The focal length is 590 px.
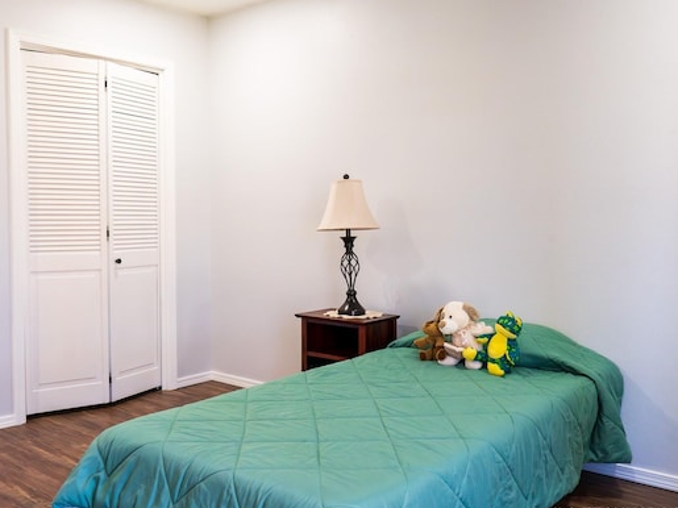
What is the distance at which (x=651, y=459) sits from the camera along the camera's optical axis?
8.57ft

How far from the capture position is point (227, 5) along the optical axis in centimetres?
413

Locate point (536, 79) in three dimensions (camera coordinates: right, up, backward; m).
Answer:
(0.96, 0.85, -2.87)

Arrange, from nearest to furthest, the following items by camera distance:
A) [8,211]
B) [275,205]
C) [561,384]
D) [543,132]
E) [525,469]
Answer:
[525,469] < [561,384] < [543,132] < [8,211] < [275,205]

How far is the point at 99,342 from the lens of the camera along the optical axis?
382 centimetres

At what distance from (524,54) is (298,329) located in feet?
7.13

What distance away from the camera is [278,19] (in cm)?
398

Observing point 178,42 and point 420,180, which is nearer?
point 420,180

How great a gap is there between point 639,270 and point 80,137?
127 inches

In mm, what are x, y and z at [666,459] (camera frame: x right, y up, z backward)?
(1428, -898, -2571)

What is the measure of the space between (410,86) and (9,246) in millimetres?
2470

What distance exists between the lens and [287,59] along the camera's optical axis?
12.9 ft

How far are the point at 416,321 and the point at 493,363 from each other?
919 mm

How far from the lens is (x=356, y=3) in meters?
3.58

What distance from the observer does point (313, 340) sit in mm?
3389

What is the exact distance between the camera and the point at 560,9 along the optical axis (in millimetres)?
2789

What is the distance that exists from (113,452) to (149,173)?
264 cm

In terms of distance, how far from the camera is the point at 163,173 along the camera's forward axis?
164 inches

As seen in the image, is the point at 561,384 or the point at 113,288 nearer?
the point at 561,384

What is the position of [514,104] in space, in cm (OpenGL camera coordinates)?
(88, 75, -295)

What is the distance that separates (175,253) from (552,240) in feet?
8.51

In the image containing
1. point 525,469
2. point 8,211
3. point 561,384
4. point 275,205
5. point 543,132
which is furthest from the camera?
point 275,205

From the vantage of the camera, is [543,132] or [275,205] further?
[275,205]
